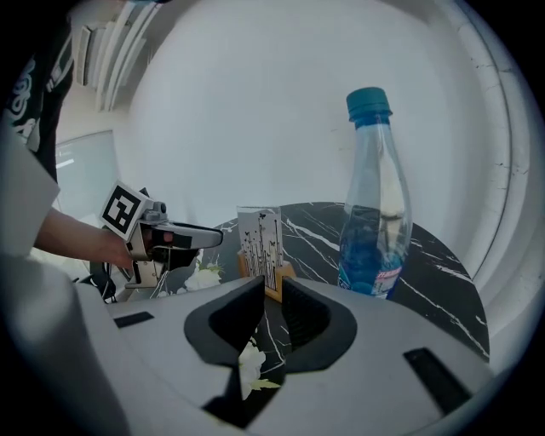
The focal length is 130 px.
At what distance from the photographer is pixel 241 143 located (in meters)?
0.594

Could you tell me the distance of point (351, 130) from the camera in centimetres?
37.8

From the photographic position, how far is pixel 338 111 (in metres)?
0.367

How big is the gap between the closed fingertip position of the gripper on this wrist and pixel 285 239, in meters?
0.237

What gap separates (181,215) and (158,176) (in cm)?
58.7

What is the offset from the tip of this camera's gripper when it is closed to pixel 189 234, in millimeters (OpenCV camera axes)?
(-111, -27, 58)

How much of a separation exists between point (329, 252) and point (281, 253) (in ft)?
0.448

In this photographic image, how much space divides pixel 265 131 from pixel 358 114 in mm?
559

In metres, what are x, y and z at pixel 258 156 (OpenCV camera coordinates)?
(-0.066, -0.288, 0.584)

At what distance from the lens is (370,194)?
80 mm

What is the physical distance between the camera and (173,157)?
0.914 metres

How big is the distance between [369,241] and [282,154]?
53.5 cm

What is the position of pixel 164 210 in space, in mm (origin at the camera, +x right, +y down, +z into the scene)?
(-196, -10, 195)

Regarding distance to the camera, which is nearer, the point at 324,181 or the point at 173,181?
the point at 324,181

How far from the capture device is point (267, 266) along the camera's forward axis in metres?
0.189

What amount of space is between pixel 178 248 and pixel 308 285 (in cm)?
17.6

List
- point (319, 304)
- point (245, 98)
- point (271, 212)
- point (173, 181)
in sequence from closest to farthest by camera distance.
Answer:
1. point (319, 304)
2. point (271, 212)
3. point (245, 98)
4. point (173, 181)

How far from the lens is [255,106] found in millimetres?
483

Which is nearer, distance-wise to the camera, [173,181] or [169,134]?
[169,134]

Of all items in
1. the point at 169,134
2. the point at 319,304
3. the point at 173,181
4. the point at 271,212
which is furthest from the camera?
the point at 173,181

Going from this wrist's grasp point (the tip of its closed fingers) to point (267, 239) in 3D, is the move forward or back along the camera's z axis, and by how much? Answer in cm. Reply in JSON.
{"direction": "forward", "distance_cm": 7.3}

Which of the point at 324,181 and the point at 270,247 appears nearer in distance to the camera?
the point at 270,247

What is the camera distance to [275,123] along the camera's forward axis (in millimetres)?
486

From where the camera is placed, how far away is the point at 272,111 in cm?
46.7

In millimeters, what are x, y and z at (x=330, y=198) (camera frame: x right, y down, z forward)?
(248, -73, 514)

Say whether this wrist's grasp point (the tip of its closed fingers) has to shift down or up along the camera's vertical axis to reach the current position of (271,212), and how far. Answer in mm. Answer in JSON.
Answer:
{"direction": "up", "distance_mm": 58}

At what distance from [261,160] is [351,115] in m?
0.562
